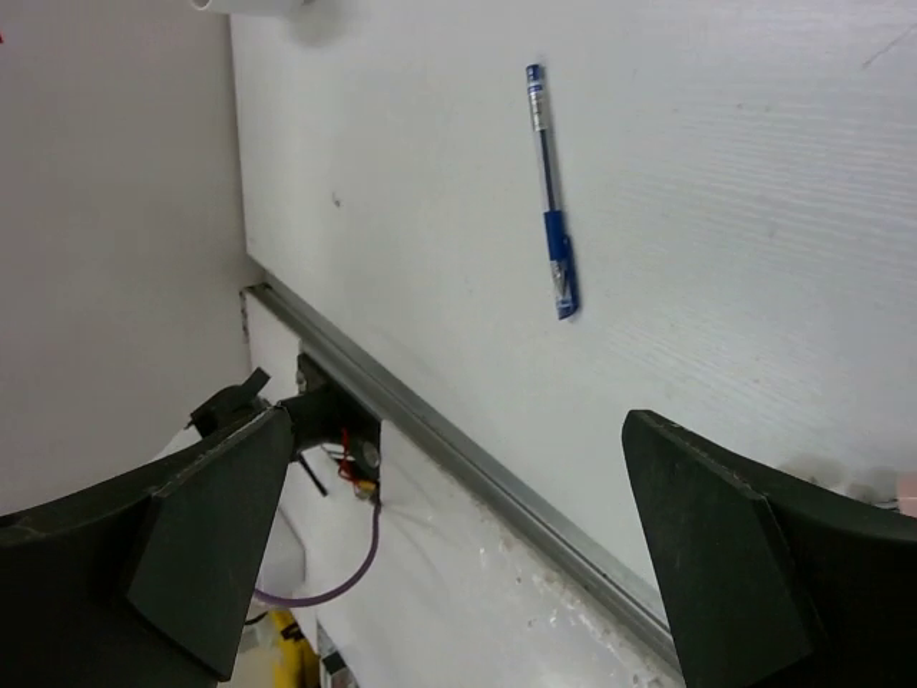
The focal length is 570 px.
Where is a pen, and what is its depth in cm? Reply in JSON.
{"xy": [559, 242], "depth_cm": 33.2}
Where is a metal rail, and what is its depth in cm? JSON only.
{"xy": [549, 531], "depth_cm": 42.0}
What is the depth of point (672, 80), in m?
0.26
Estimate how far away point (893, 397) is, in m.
0.22
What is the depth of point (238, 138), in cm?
75.0
